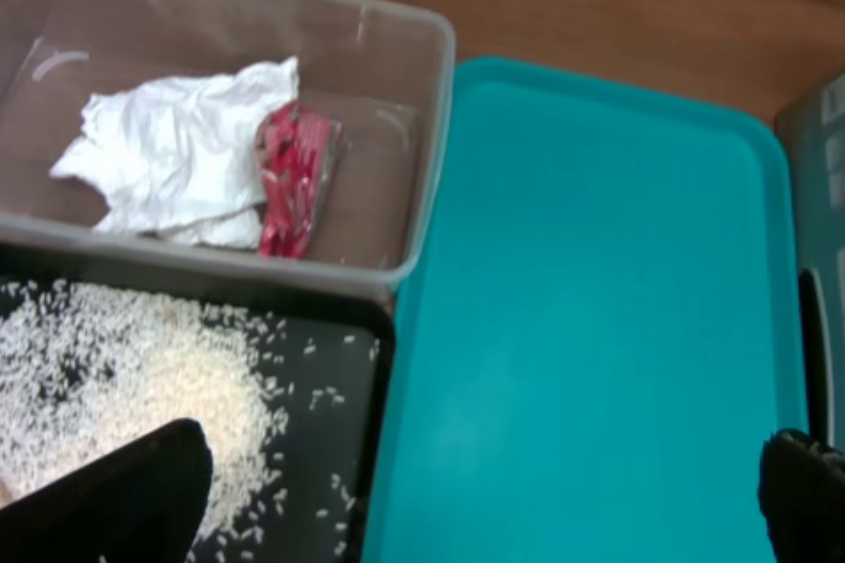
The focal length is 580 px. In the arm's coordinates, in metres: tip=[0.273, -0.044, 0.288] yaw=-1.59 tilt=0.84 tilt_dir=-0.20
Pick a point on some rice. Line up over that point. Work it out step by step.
Rice: pixel (112, 407)
Going straight down, the gripper lands at: (392, 464)
Gap right in the image ≈ -0.171 m
Gap up in the image ≈ 0.030 m
Image right, in the arm's axes = (cos(yaw), sin(yaw)) = (cos(-1.59), sin(-1.59)) = (-0.019, -1.000)
Image up, in the arm's axes = (-sin(yaw), cos(yaw)) = (1.000, -0.019)
Move = gap right * image right + gap up * image up = -0.171 * (-0.019, -1.000) + 0.030 * (1.000, -0.019) = (0.033, 0.170) m
Goal = tip + move = (0.273, -0.044) + (0.033, 0.170) = (0.306, 0.126) m
Distance to move = sqrt(0.033^2 + 0.170^2) = 0.173 m
Lined up before the move (within 0.02 m)? 0.173 >= 0.02, so no
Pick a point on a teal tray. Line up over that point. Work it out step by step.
Teal tray: pixel (611, 283)
Going straight down, the gripper lands at: (392, 464)
Gap right in the image ≈ 0.157 m
Gap up in the image ≈ 0.131 m
Image right, in the arm's axes = (cos(yaw), sin(yaw)) = (cos(-1.59), sin(-1.59)) = (-0.019, -1.000)
Image up, in the arm's axes = (-sin(yaw), cos(yaw)) = (1.000, -0.019)
Move = gap right * image right + gap up * image up = 0.157 * (-0.019, -1.000) + 0.131 * (1.000, -0.019) = (0.128, -0.159) m
Goal = tip + move = (0.273, -0.044) + (0.128, -0.159) = (0.401, -0.203) m
Distance to move = sqrt(0.128^2 + (-0.159)^2) = 0.204 m
Lined up before the move (within 0.02 m)? 0.204 >= 0.02, so no
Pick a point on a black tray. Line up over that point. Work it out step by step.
Black tray: pixel (334, 407)
Going straight down, the gripper lands at: (392, 464)
Gap right in the image ≈ -0.039 m
Gap up in the image ≈ 0.034 m
Image right, in the arm's axes = (cos(yaw), sin(yaw)) = (cos(-1.59), sin(-1.59)) = (-0.019, -1.000)
Image up, in the arm's axes = (-sin(yaw), cos(yaw)) = (1.000, -0.019)
Move = gap right * image right + gap up * image up = -0.039 * (-0.019, -1.000) + 0.034 * (1.000, -0.019) = (0.035, 0.038) m
Goal = tip + move = (0.273, -0.044) + (0.035, 0.038) = (0.308, -0.006) m
Distance to move = sqrt(0.035^2 + 0.038^2) = 0.052 m
Lined up before the move (within 0.02 m)? 0.052 >= 0.02, so no
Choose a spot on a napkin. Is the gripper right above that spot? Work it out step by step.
Napkin: pixel (176, 151)
Going straight down, the gripper lands at: (392, 464)
Gap right in the image ≈ -0.153 m
Gap up in the image ≈ 0.188 m
Image right, in the arm's axes = (cos(yaw), sin(yaw)) = (cos(-1.59), sin(-1.59)) = (-0.019, -1.000)
Image up, in the arm's axes = (-sin(yaw), cos(yaw)) = (1.000, -0.019)
Move = gap right * image right + gap up * image up = -0.153 * (-0.019, -1.000) + 0.188 * (1.000, -0.019) = (0.191, 0.149) m
Goal = tip + move = (0.273, -0.044) + (0.191, 0.149) = (0.464, 0.105) m
Distance to move = sqrt(0.191^2 + 0.149^2) = 0.242 m
Lined up (within 0.02 m)? 0.242 >= 0.02, so no
